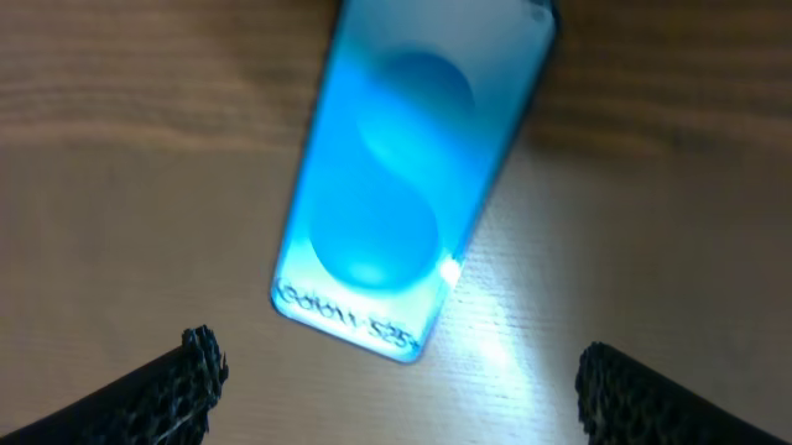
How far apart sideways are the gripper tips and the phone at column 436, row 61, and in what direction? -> right: 14 mm
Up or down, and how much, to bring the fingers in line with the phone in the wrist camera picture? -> up: 61 mm
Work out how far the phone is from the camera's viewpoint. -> 147 mm
